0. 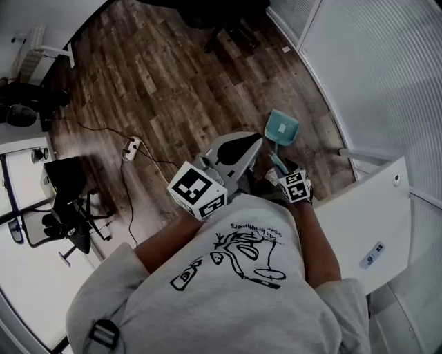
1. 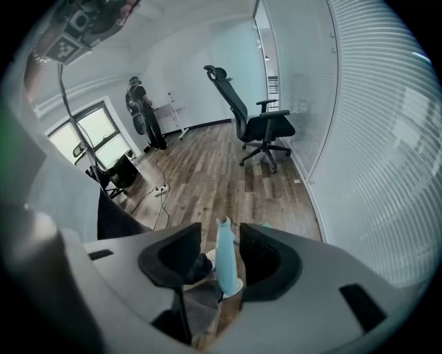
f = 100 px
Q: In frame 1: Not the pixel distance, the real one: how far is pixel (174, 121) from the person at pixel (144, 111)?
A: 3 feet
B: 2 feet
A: A
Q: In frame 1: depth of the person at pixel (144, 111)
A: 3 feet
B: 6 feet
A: B
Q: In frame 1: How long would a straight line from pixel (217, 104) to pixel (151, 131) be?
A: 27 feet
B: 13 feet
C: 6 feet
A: C
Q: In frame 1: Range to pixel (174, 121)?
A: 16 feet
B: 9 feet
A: B
